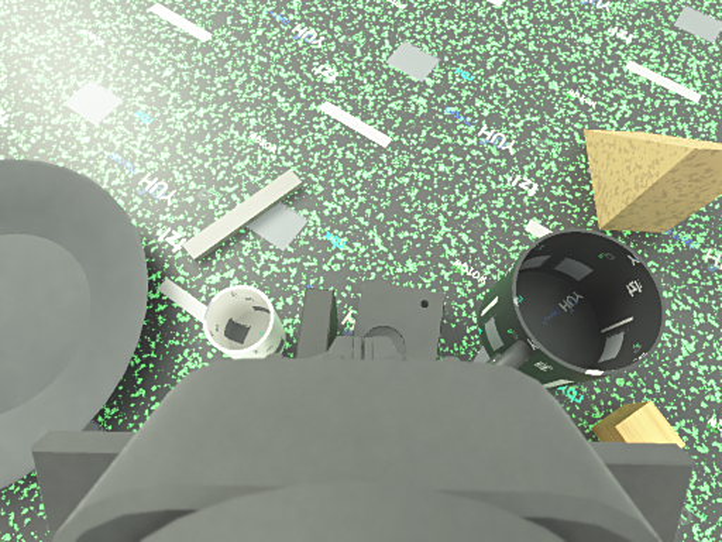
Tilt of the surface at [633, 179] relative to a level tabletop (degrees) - 90 deg
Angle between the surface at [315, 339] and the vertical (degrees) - 90 deg
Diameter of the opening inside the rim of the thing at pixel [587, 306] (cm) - 7.2 cm
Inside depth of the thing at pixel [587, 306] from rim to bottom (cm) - 6.0 cm
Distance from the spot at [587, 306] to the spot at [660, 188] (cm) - 8.0 cm
